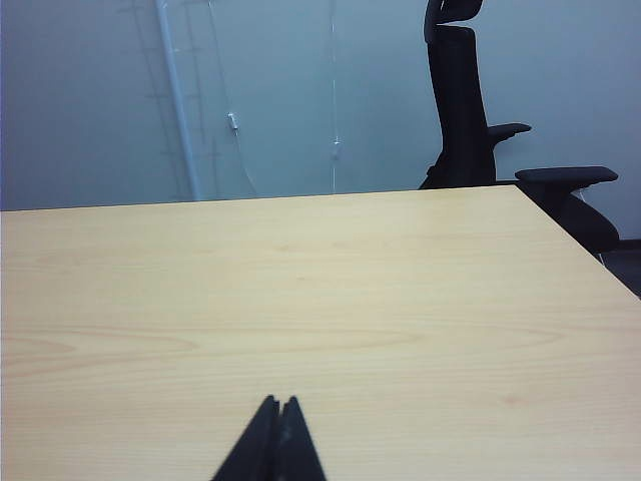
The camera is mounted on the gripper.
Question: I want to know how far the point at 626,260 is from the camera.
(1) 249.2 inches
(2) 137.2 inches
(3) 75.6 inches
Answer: 3

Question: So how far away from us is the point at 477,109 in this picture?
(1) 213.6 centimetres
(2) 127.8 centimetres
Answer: 2

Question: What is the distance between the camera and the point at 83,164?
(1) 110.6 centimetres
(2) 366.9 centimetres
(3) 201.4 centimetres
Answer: 3

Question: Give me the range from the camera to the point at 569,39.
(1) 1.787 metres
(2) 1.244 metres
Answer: 1

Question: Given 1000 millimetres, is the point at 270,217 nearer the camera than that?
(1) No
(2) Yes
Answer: 2

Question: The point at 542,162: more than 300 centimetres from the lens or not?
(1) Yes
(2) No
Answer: 2

